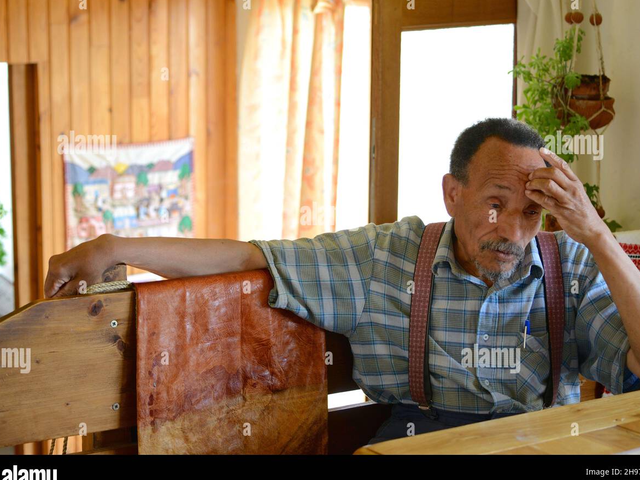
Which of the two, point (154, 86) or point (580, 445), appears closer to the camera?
point (580, 445)

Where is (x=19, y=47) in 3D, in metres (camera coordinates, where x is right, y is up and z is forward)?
(-1.38, 0.88, 3.31)

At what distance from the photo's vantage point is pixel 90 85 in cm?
350

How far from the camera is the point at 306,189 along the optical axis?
12.0 feet

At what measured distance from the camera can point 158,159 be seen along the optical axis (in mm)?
3726

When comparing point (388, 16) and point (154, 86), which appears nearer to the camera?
point (388, 16)

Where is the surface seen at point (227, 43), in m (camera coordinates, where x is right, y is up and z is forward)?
(-0.51, 1.09, 3.97)

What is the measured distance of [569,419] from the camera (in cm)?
109

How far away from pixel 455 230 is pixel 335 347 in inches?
15.0

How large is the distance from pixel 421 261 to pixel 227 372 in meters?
0.49

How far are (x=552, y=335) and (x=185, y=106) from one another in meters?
2.76

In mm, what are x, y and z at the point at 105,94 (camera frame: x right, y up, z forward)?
(-1057, 716, 3546)

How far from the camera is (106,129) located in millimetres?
3547

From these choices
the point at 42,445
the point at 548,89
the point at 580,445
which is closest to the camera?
the point at 580,445

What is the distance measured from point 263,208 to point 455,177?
7.77ft

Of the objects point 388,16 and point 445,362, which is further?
point 388,16

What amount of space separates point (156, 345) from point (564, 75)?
1.78m

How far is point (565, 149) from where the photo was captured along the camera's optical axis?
247cm

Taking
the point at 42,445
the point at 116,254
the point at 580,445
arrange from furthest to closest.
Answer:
the point at 42,445 → the point at 116,254 → the point at 580,445

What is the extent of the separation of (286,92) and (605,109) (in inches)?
75.6

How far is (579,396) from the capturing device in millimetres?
1664

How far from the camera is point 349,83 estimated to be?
12.8 feet

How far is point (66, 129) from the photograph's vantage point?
3442mm
